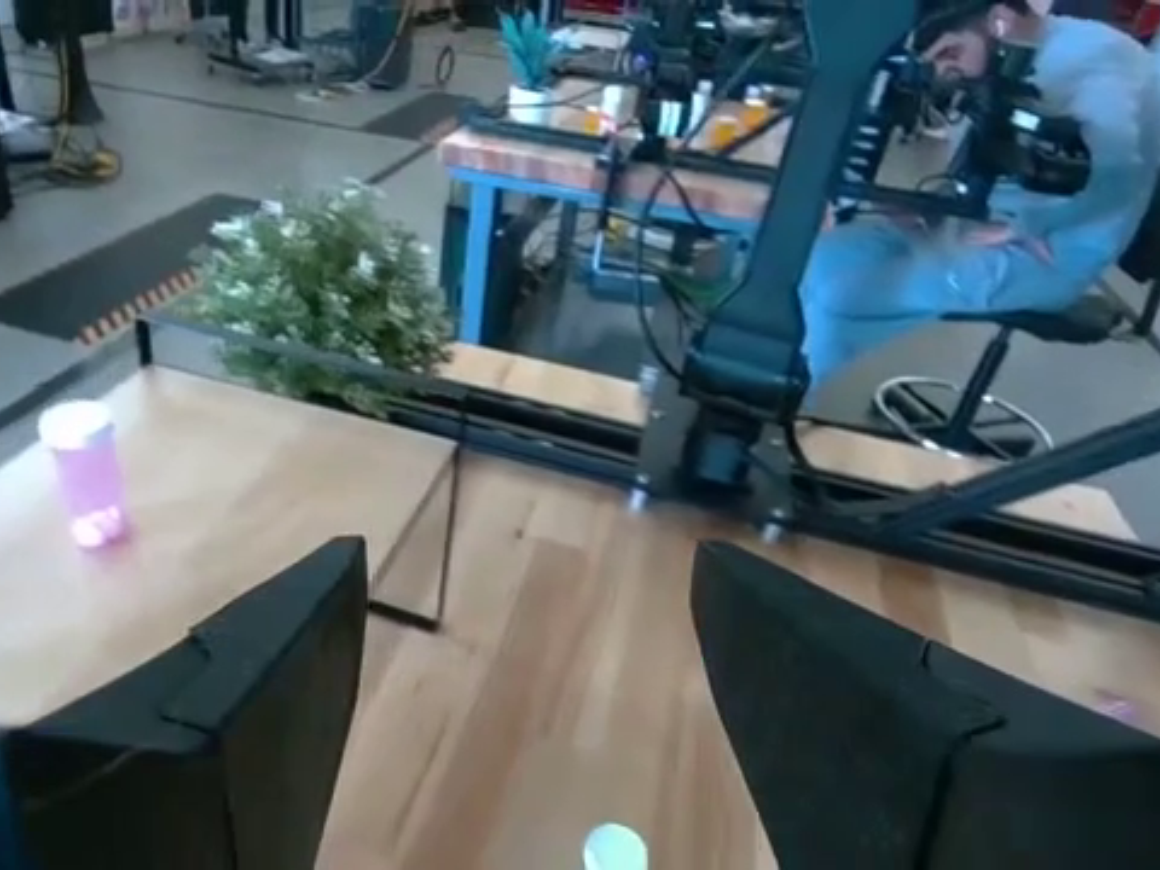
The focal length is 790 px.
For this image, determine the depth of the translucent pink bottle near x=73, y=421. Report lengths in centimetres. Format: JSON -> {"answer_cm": 31.5}
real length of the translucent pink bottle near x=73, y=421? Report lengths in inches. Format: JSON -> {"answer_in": 2.6}
